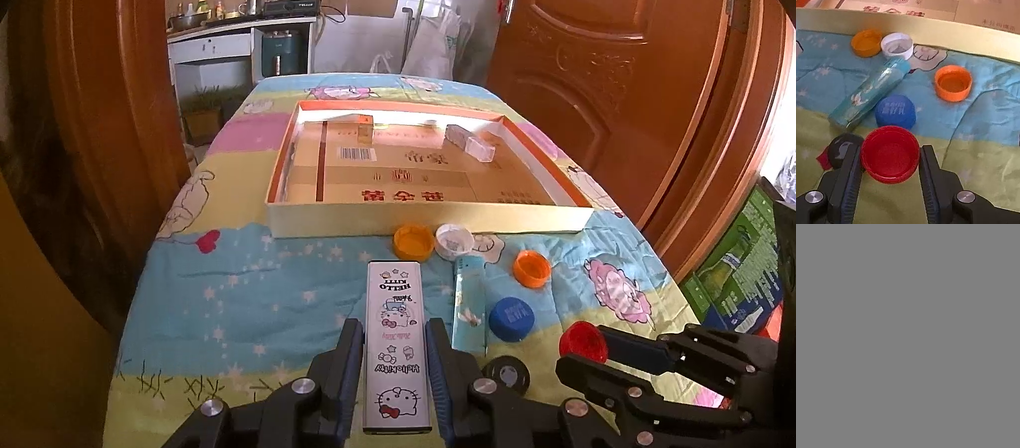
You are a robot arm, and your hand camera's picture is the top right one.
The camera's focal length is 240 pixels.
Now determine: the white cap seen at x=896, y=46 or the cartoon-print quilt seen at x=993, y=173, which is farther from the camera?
the white cap
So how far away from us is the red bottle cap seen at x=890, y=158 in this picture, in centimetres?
11.6 cm
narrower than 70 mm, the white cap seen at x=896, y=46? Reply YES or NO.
YES
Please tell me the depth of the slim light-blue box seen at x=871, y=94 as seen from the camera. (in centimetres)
18.7 cm
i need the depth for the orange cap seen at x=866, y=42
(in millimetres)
234 mm
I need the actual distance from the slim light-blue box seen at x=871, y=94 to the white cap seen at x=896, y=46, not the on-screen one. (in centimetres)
6.1 cm
